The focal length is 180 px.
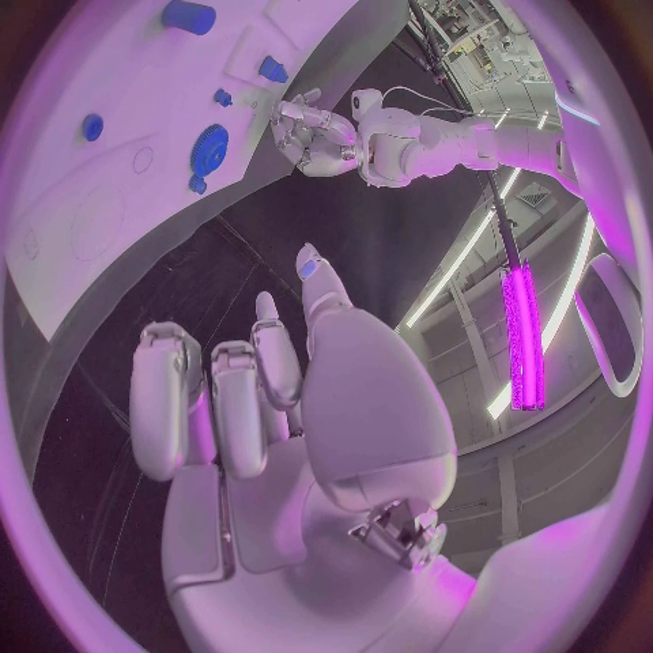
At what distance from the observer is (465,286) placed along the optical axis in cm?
245.9

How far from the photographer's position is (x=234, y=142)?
216 millimetres

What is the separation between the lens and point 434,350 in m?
2.530

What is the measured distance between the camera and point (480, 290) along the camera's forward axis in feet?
6.927

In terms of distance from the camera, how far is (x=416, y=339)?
2692 millimetres

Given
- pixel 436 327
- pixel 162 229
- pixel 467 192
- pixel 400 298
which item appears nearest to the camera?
pixel 162 229

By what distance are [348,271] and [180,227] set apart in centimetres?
95.0

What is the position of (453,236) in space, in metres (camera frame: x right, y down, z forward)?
(0.819, -0.438, 0.895)

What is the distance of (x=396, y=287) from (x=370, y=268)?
21.9 cm

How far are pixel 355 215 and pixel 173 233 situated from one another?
2.810 feet

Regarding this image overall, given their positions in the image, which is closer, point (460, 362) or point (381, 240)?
point (381, 240)

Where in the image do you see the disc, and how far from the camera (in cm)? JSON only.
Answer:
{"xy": [210, 148], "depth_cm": 16.3}

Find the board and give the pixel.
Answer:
[82,203]

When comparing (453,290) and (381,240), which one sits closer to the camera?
(381,240)

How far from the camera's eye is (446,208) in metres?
0.814

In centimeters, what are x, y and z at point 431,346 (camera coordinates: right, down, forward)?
(178.3, 26.5, 259.4)

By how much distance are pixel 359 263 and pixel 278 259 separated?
485 mm

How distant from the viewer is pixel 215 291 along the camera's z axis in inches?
31.08

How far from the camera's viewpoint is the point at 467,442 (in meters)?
1.667
